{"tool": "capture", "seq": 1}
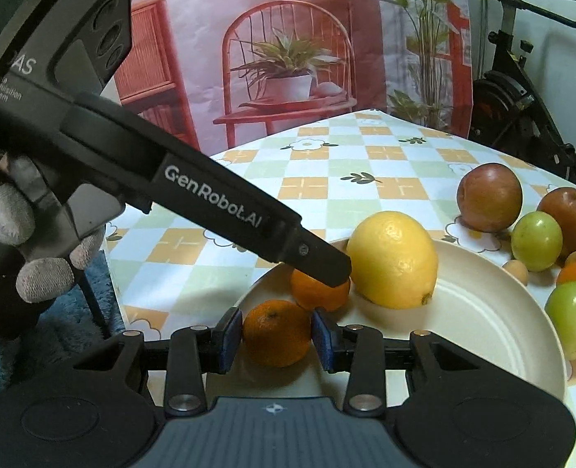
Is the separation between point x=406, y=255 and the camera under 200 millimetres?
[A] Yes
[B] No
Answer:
[A]
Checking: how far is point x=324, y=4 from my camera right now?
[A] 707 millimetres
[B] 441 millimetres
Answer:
[A]
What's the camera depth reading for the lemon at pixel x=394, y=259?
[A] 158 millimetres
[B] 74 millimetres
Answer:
[A]
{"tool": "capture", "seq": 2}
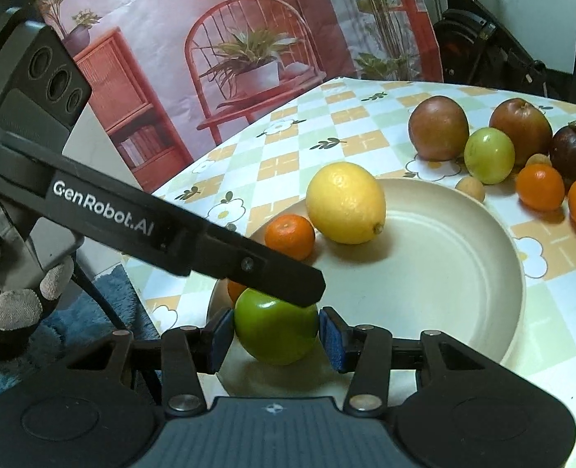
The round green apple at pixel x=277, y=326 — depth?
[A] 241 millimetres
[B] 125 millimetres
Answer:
[B]
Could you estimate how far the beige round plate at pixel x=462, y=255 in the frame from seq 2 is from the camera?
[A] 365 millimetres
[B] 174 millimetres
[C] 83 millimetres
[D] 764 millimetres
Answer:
[B]
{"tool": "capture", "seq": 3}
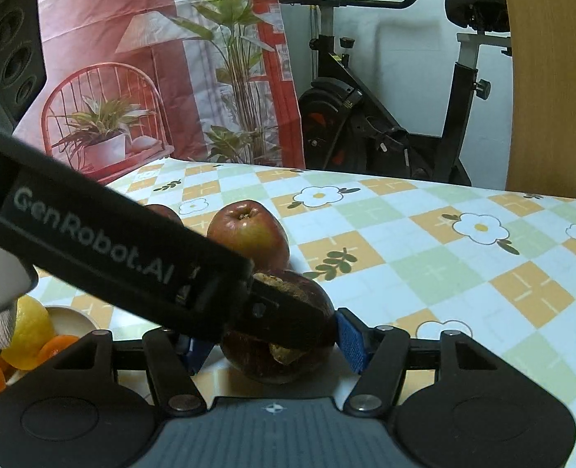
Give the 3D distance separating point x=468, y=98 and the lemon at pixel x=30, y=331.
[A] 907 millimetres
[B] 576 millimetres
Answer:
[A]
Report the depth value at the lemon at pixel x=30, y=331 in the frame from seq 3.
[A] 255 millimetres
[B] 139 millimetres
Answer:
[B]
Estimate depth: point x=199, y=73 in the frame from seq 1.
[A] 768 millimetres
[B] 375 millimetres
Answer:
[A]
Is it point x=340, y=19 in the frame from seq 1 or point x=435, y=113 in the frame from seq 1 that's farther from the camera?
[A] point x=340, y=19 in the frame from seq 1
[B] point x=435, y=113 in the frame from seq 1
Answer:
[B]
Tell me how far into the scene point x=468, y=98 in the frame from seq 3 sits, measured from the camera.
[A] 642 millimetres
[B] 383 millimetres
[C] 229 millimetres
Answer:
[A]
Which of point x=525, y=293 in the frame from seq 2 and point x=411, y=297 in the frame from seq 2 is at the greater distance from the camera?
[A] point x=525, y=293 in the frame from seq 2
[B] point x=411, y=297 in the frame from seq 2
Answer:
[B]
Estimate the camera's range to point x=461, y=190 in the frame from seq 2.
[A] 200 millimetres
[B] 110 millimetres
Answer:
[A]
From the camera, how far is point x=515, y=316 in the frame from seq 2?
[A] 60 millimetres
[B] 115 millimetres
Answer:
[B]
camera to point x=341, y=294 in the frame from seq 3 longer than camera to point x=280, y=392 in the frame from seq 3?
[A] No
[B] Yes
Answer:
[B]
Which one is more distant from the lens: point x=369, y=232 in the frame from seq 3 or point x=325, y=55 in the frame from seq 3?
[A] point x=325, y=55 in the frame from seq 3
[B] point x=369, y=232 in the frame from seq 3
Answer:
[A]
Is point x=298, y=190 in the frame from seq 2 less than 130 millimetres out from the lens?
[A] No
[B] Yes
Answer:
[A]
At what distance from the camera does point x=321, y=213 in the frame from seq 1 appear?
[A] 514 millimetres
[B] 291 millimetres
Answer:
[B]
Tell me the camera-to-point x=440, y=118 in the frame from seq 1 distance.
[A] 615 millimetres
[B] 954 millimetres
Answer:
[B]
